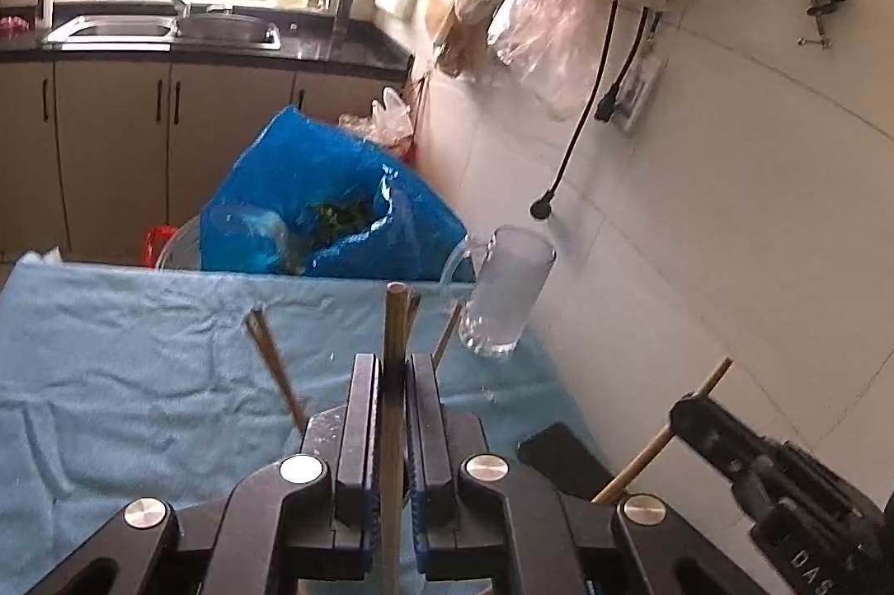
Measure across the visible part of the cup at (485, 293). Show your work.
Real size ≈ 16.4 cm
Edge pixels: (463, 343), (516, 227)
Size in pixels = sqrt((516 - 463)^2 + (343 - 227)^2) = 128 px
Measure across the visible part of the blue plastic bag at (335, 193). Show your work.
Real size ≈ 39.0 cm
Edge pixels: (220, 187), (440, 199)
Size in pixels = sqrt((440 - 220)^2 + (199 - 187)^2) = 220 px
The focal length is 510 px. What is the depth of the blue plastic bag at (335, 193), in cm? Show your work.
Distance = focal length * real size / size in pixels = 510 * 39.0 / 220 = 90.4 cm
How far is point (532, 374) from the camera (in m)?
0.61
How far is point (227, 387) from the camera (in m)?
0.49
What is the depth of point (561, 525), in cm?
6.3
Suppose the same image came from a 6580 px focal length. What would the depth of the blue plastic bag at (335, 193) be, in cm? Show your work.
Distance = focal length * real size / size in pixels = 6580 * 39.0 / 220 = 1166.5 cm
